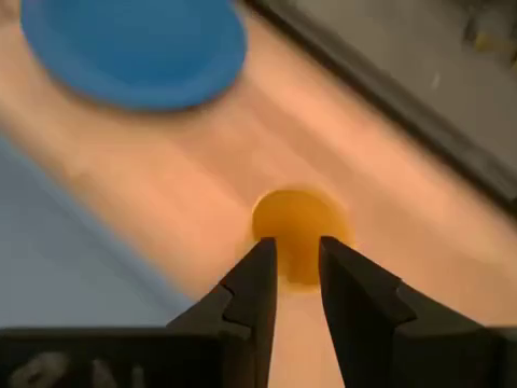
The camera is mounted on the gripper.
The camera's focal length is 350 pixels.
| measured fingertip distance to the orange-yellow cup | 0.187 m |
